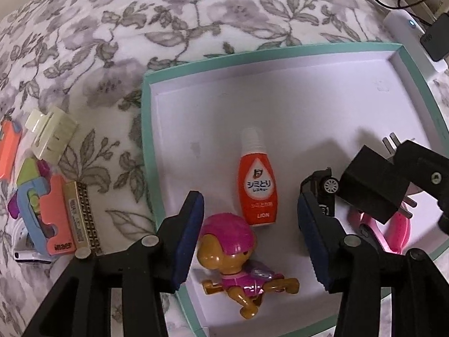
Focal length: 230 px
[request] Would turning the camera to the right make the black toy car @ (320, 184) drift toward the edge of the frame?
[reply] no
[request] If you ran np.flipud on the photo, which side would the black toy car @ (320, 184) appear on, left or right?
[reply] right
